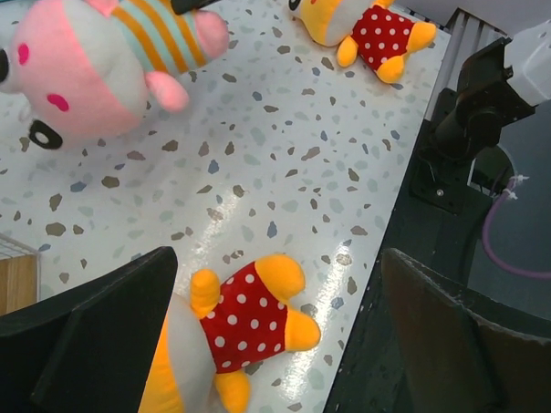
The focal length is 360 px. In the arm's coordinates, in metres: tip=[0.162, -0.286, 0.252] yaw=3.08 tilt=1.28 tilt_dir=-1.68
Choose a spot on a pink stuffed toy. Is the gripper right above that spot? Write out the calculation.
Pink stuffed toy: pixel (88, 61)
Going straight down, the gripper lands at: (252, 310)
Gap right in the image ≈ -0.138 m
Gap up in the image ≈ 0.166 m
Image right, in the arm's axes = (cos(yaw), sin(yaw)) = (cos(3.08), sin(3.08)) = (-0.998, 0.062)
Image up, in the arm's axes = (-sin(yaw), cos(yaw)) = (-0.062, -0.998)
Move = gap right · image right + gap up · image up = -0.138 · (-0.998, 0.062) + 0.166 · (-0.062, -0.998) = (0.127, -0.174) m
Target = tip + move = (0.162, -0.286) + (0.127, -0.174) = (0.289, -0.460) m
Length of the move = √(0.127² + (-0.174)²) = 0.215 m
Lined up (within 0.02 m)? 0.215 ≥ 0.02, so no
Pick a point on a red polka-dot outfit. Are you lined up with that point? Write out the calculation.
Red polka-dot outfit: pixel (244, 328)
Going straight down, the gripper lands at: (252, 310)
Gap right in the image ≈ -0.006 m
Gap up in the image ≈ -0.015 m
Image right, in the arm's axes = (cos(yaw), sin(yaw)) = (cos(3.08), sin(3.08)) = (-0.998, 0.062)
Image up, in the arm's axes = (-sin(yaw), cos(yaw)) = (-0.062, -0.998)
Move = gap right · image right + gap up · image up = -0.006 · (-0.998, 0.062) + (-0.015) · (-0.062, -0.998) = (0.007, 0.015) m
Target = tip + move = (0.162, -0.286) + (0.007, 0.015) = (0.169, -0.271) m
Length of the move = √(0.007² + 0.015²) = 0.017 m
Lined up (within 0.02 m)? 0.017 < 0.02, so yes
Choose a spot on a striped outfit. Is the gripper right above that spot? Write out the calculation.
Striped outfit: pixel (161, 36)
Going straight down, the gripper lands at: (252, 310)
Gap right in the image ≈ -0.094 m
Gap up in the image ≈ 0.210 m
Image right, in the arm's axes = (cos(yaw), sin(yaw)) = (cos(3.08), sin(3.08)) = (-0.998, 0.062)
Image up, in the arm's axes = (-sin(yaw), cos(yaw)) = (-0.062, -0.998)
Move = gap right · image right + gap up · image up = -0.094 · (-0.998, 0.062) + 0.210 · (-0.062, -0.998) = (0.081, -0.215) m
Target = tip + move = (0.162, -0.286) + (0.081, -0.215) = (0.243, -0.501) m
Length of the move = √(0.081² + (-0.215)²) = 0.230 m
Lined up (within 0.02 m)? 0.230 ≥ 0.02, so no
